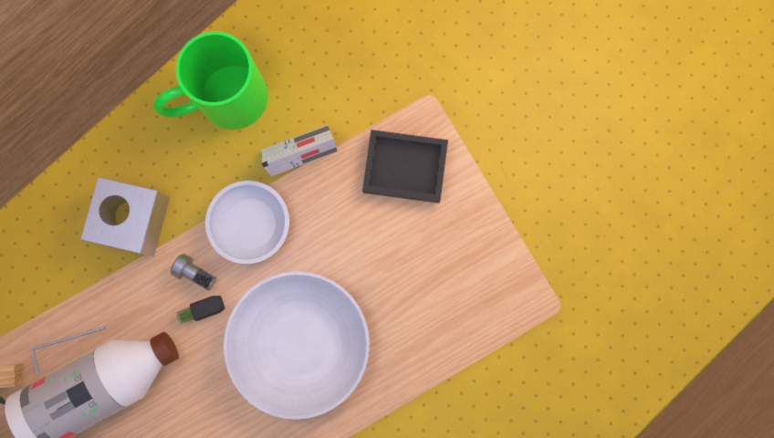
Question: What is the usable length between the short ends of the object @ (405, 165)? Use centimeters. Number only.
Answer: 6.7

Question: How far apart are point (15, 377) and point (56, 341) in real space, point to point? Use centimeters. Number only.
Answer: 4.8

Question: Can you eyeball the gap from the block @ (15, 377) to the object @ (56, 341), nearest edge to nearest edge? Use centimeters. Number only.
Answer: 1.0

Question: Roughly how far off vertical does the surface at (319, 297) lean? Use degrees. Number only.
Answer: 52

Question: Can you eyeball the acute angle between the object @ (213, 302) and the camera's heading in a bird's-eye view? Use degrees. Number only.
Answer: 70

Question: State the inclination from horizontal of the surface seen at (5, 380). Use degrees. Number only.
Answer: 0

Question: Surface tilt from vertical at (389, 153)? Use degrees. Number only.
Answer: 90

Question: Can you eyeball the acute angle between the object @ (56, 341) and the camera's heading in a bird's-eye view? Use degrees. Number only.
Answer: 73

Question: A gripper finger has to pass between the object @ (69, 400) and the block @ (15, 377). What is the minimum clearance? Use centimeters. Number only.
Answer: 0.9

